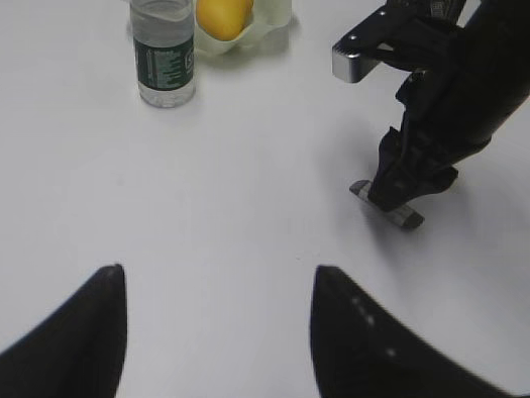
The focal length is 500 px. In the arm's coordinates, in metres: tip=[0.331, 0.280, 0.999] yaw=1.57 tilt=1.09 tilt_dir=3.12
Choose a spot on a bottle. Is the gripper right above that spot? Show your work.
Bottle: pixel (163, 24)
Where the gripper would land: below the image
Gap right in the image ≈ -0.039 m
Gap up in the image ≈ 0.330 m
Image right, in the arm's axes = (cos(yaw), sin(yaw)) = (cos(1.57), sin(1.57)) = (0.001, 1.000)
Image up, in the arm's axes = (-sin(yaw), cos(yaw)) = (-1.000, 0.001)
Move = gap right * image right + gap up * image up = -0.039 * (0.001, 1.000) + 0.330 * (-1.000, 0.001) = (-0.330, -0.039) m
New position = tip + move = (0.331, 0.280) + (-0.330, -0.039) = (0.001, 0.241) m
Length of the move = sqrt((-0.330)^2 + (-0.039)^2) = 0.332 m
Lined up (within 0.02 m)? 0.332 >= 0.02, so no
